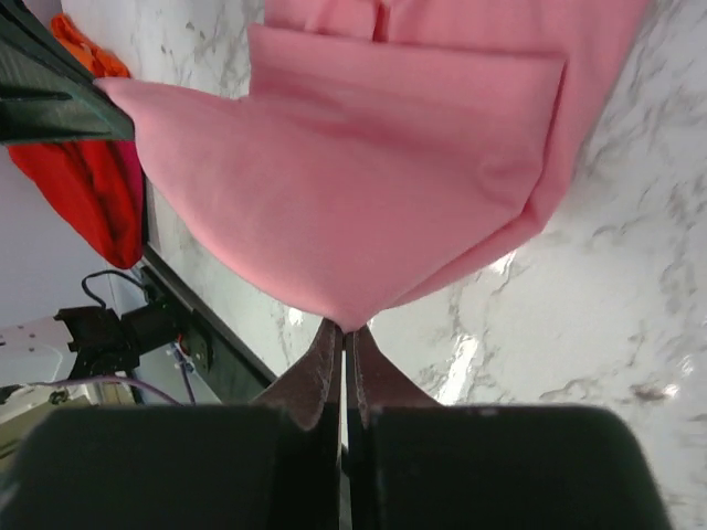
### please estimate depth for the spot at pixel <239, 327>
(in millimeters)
485 millimeters, roughly.

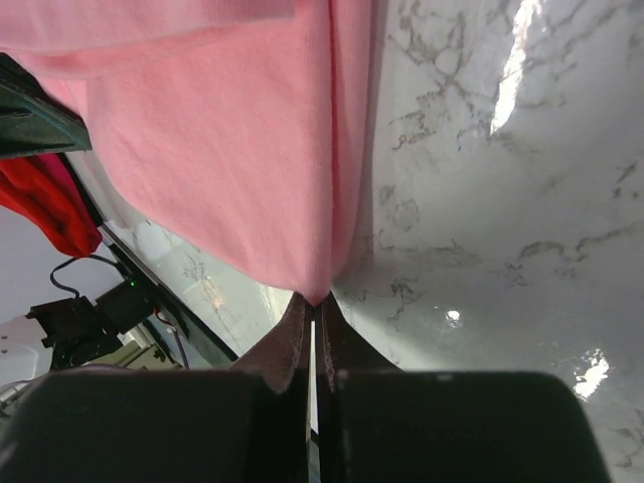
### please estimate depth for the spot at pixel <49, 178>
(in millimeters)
448 millimeters, roughly.

